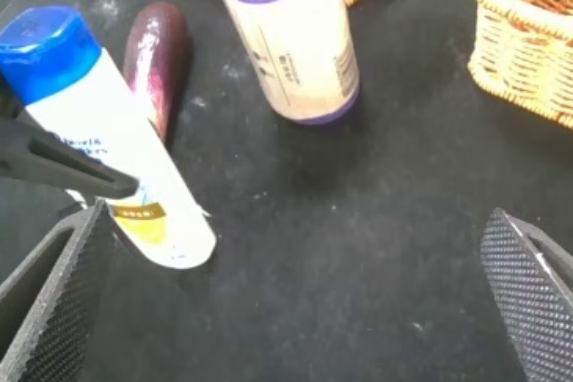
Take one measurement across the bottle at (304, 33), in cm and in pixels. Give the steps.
True size ≈ 5.9 cm
Opposite edges: (247, 47), (347, 24)
Apparent size = √((347 − 247)² + (47 − 24)²) = 103 px
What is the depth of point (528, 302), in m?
0.100
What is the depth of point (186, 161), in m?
0.375
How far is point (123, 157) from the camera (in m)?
0.252
